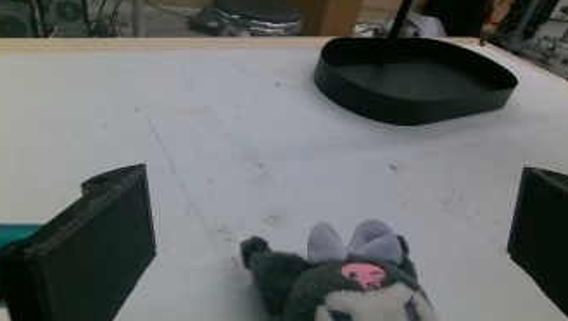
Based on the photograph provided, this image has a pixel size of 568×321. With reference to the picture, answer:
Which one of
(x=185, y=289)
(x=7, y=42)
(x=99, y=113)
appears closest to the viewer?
(x=185, y=289)

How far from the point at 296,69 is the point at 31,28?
1.19 metres

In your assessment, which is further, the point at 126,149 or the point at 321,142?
the point at 321,142

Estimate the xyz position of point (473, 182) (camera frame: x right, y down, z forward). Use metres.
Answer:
(0.166, 0.019, 0.322)

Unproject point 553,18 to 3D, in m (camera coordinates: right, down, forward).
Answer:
(2.331, -1.233, 3.156)

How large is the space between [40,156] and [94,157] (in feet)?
0.10

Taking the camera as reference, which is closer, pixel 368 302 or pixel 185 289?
pixel 368 302

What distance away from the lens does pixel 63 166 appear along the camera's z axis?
0.804 ft

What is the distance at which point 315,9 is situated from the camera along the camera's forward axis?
2047 mm

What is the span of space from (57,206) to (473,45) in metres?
0.73

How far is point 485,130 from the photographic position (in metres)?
0.41

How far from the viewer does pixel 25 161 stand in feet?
0.80

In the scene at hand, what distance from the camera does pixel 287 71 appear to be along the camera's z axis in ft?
1.41

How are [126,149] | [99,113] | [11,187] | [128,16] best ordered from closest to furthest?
[11,187], [126,149], [99,113], [128,16]

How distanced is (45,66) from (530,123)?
532 mm

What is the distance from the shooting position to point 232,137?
306 millimetres

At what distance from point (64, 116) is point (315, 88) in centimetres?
23.9

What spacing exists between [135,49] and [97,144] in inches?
6.98

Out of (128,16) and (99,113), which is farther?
(128,16)

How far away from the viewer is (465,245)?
25.6 centimetres

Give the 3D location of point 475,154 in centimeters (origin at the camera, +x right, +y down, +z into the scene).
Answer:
(18.8, -0.6, 36.1)

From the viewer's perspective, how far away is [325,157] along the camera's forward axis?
1.014 ft

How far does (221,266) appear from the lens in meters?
0.21
